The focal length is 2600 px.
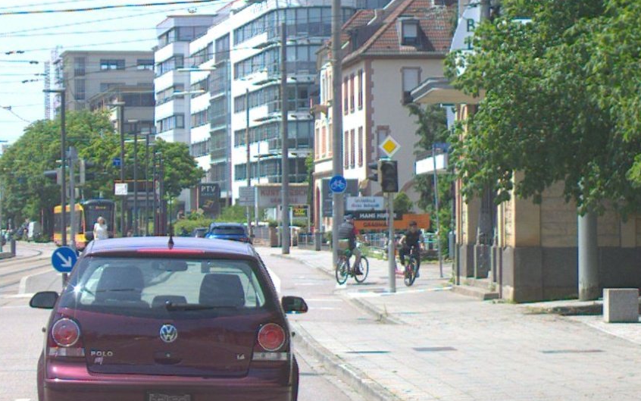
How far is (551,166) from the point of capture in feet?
142

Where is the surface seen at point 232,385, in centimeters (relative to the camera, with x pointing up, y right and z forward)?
(-108, -51, 1530)

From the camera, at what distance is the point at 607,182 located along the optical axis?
42374 mm

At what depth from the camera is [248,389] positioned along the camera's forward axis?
15.2 meters

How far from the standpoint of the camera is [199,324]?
1530 centimetres

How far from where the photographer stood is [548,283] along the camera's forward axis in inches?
1927

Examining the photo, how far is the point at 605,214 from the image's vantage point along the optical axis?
135ft

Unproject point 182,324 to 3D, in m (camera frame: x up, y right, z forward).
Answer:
(-0.73, -0.82, 15.39)

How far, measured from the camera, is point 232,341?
15269 mm

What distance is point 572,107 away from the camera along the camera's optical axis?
42249 mm

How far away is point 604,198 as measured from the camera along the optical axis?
4197 centimetres
